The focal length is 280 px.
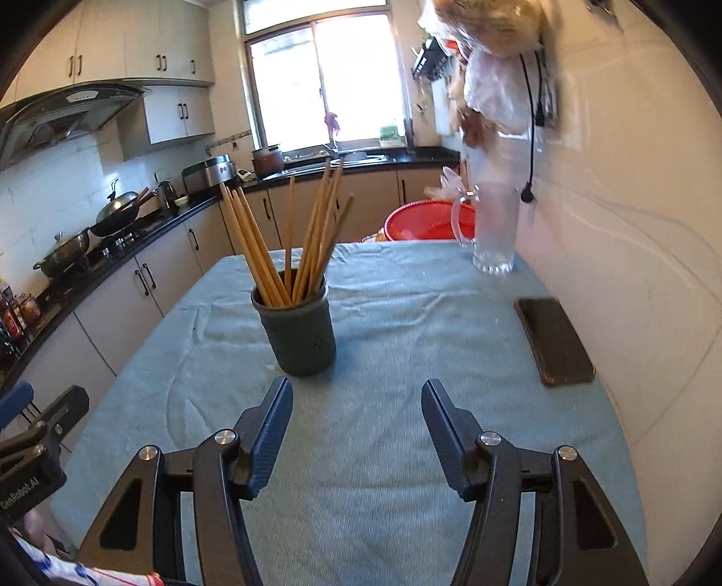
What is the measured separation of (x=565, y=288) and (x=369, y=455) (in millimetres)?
523

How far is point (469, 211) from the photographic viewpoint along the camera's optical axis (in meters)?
0.824

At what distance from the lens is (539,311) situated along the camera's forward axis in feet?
1.077

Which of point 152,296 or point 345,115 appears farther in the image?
point 345,115

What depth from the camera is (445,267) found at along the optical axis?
465mm

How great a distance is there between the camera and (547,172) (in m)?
0.451

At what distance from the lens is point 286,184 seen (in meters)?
1.377

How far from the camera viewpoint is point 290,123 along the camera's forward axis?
5.471 feet

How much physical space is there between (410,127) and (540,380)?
5.863ft

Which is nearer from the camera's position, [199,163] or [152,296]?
[152,296]

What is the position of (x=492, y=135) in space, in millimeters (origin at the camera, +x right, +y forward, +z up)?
(451, 697, 581)

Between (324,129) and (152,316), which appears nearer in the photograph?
(152,316)

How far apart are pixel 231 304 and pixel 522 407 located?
0.460 meters

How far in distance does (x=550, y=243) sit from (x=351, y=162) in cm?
115.6

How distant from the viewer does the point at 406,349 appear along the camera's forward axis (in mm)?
323

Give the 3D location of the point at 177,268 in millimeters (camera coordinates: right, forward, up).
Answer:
(-879, 1151, 211)

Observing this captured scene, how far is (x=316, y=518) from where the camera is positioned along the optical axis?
6.92 inches

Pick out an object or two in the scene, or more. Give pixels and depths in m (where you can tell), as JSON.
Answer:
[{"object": "glass pitcher", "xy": [489, 232]}, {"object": "chopsticks", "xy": [288, 246]}, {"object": "dark phone", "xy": [553, 340], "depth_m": 0.283}, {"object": "red basin", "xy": [427, 221], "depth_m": 0.929}]
